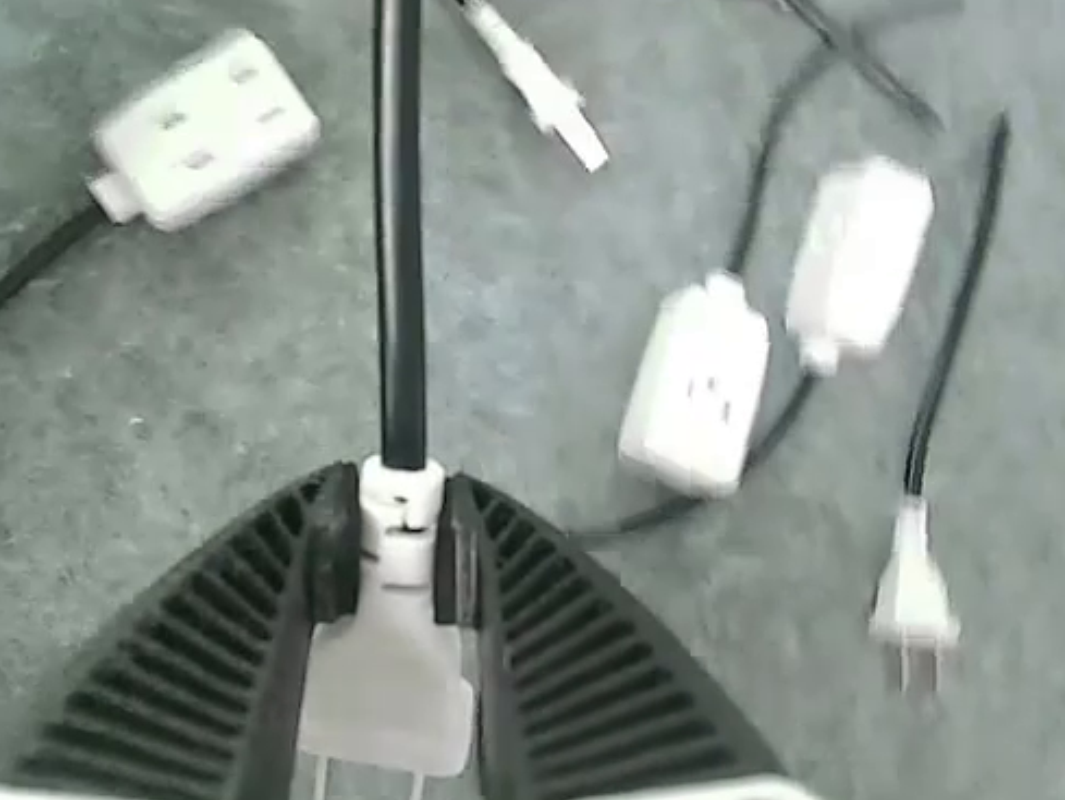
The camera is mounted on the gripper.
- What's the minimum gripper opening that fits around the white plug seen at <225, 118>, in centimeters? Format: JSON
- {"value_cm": 3.5}
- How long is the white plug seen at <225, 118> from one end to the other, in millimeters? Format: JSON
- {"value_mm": 58}
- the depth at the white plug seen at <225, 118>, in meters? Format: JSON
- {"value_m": 0.255}
